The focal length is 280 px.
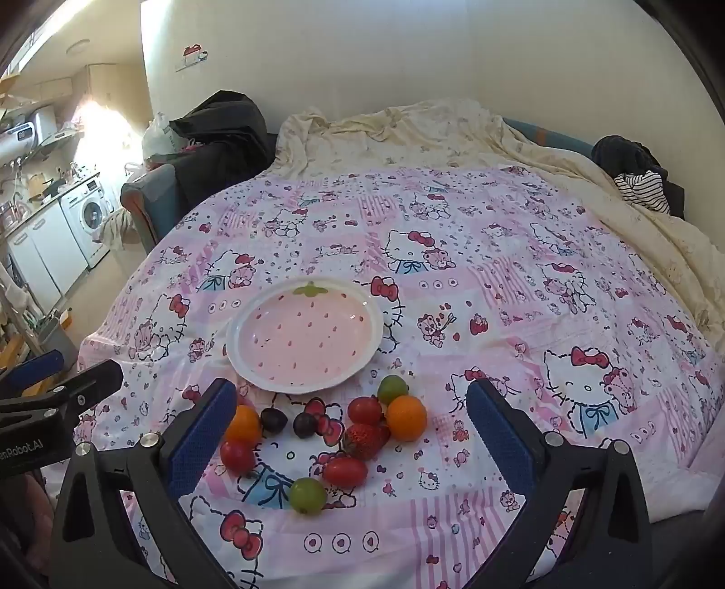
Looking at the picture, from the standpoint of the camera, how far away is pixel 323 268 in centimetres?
45.0

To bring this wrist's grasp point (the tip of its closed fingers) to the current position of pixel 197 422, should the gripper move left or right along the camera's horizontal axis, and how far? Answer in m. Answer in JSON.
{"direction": "left", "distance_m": 0.052}

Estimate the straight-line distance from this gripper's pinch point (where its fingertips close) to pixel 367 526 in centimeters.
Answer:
14.7

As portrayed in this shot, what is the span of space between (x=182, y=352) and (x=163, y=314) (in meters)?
0.085

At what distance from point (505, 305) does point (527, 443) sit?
32.3 centimetres

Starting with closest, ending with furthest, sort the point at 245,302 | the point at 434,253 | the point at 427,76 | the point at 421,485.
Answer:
the point at 421,485 → the point at 245,302 → the point at 434,253 → the point at 427,76

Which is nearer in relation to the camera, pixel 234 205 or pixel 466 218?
pixel 466 218

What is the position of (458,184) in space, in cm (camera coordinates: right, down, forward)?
(31.8, -34.7, 73.2)

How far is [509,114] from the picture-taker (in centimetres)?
106.7

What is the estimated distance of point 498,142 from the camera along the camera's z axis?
3.414 ft

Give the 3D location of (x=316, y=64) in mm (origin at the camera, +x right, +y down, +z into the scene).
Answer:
(-195, -1334, 1144)

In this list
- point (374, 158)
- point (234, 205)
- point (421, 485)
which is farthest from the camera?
point (374, 158)

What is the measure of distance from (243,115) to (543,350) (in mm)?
1429

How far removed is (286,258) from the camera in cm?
49.4

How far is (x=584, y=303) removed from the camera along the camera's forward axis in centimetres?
31.1

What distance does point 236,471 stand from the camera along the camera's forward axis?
0.661 ft

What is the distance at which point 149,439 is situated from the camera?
6.1 cm

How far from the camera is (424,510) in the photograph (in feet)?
0.555

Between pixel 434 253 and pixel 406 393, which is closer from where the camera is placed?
pixel 406 393

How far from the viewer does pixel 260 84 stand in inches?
46.10

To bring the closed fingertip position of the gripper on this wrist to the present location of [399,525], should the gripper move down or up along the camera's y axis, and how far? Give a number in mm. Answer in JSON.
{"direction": "down", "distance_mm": 137}

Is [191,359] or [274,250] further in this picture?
[274,250]

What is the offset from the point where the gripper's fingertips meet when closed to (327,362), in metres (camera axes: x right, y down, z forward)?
(-0.029, 0.037, 0.201)

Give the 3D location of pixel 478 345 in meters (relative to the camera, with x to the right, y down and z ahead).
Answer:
(0.155, 0.053, 0.314)

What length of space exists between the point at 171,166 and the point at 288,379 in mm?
683

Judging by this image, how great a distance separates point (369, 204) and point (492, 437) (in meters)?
0.609

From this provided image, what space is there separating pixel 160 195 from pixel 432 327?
2.188ft
